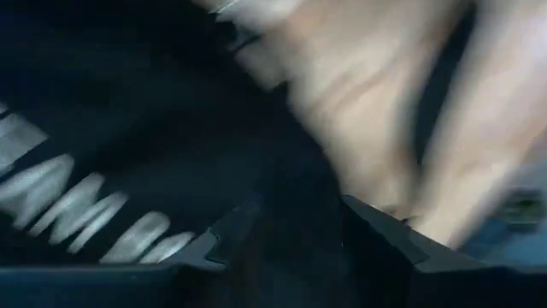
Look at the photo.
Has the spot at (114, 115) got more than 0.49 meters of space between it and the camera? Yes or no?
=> no
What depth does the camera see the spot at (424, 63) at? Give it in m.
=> 0.289 meters
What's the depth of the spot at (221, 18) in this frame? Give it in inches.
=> 9.3 inches
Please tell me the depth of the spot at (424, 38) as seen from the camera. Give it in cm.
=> 28.2 centimeters
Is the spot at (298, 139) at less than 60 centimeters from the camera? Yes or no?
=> yes
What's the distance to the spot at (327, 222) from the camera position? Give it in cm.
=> 30.0 centimeters
